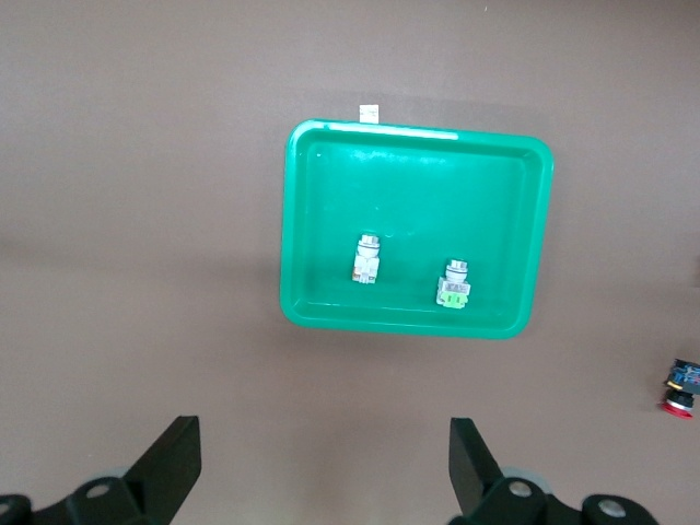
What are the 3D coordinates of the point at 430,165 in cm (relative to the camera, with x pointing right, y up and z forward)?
(10.0, 13.2, 54.9)

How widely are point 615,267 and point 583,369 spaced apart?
0.153 m

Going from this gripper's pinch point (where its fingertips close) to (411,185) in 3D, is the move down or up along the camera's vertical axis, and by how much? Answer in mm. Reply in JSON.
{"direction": "up", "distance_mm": 169}

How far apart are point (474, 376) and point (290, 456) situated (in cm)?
29.7

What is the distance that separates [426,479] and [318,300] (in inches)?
12.83

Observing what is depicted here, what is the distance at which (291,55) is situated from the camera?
0.519 metres

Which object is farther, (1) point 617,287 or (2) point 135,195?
(1) point 617,287

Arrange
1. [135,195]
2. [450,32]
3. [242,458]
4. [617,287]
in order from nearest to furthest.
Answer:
[450,32]
[135,195]
[617,287]
[242,458]

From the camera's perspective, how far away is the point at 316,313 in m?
0.564

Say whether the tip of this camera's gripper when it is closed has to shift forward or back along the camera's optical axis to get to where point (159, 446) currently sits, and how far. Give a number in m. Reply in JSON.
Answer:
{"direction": "back", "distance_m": 0.039}

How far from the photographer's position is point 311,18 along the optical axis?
1.674 ft

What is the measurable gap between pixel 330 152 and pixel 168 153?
20.7 centimetres

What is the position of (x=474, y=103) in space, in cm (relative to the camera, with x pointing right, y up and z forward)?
(15.3, 20.7, 53.4)

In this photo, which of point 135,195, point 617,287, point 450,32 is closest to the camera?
point 450,32

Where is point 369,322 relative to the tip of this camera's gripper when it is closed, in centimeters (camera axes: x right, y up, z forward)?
(3.1, -1.0, 39.4)

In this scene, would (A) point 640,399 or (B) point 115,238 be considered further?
(A) point 640,399

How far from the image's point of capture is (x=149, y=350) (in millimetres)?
593

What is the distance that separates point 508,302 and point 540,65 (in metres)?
0.307

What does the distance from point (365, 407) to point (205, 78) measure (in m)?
0.492

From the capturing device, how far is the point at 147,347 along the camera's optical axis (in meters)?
0.592

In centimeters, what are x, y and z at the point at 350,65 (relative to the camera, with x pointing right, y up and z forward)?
(-0.4, 25.0, 52.2)

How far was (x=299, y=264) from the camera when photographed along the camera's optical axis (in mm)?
556

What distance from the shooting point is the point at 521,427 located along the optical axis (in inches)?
24.66

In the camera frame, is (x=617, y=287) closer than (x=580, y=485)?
Yes

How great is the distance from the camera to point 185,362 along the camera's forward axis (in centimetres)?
59.8

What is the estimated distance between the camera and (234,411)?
0.615 m

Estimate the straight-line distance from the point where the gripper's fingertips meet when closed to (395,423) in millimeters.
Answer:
493
